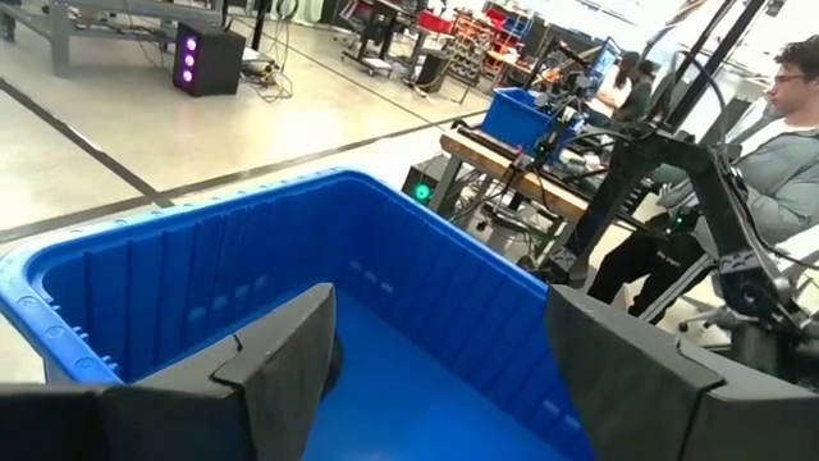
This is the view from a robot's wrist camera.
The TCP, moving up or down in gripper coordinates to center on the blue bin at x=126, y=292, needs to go 12.4 cm down.
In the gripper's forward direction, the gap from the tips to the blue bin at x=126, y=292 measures 23.9 cm.
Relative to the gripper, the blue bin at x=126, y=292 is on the left.
